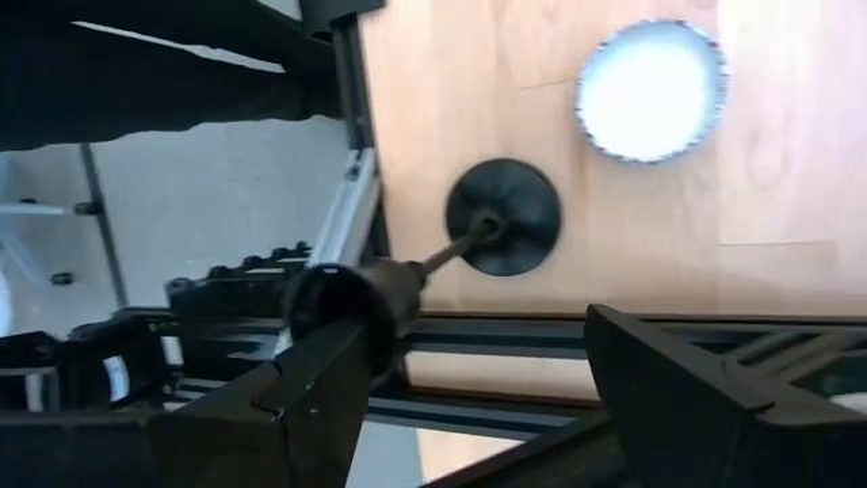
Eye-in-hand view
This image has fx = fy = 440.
For 'the gripper does not have the tealight on its ___ side' to be inaccurate in the camera view, which word goes in the blank, right or left?

Right

A crop window starts centred on the image; to move it farther from the tealight, should it slide left or right?

Left

